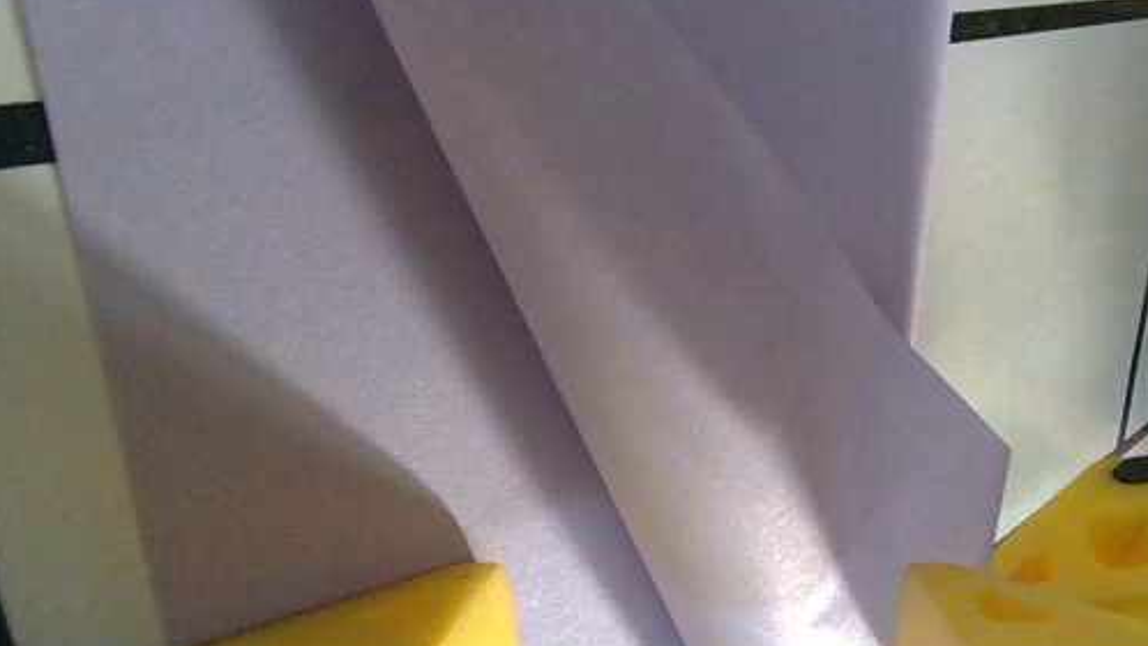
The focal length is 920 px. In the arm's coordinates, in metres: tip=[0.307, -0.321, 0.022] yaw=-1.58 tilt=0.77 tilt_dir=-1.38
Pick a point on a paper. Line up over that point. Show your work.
Paper: at (337, 400)
Going straight down, the gripper lands at: (617, 549)
Offset right in the picture ≈ -0.028 m
Offset up in the picture ≈ 0.028 m
Picture right, in the arm's axes = (cos(yaw), sin(yaw)) = (cos(-1.58), sin(-1.58)) = (-0.009, -1.000)
Picture up, in the arm's axes = (-sin(yaw), cos(yaw)) = (1.000, -0.009)
Move = offset right * picture right + offset up * picture up = -0.028 * (-0.009, -1.000) + 0.028 * (1.000, -0.009) = (0.028, 0.028) m
Target = tip + move = (0.307, -0.321) + (0.028, 0.028) = (0.335, -0.293) m
Length of the move = sqrt(0.028^2 + 0.028^2) = 0.040 m
Lined up before the move (within 0.02 m)? 0.040 >= 0.02, so no
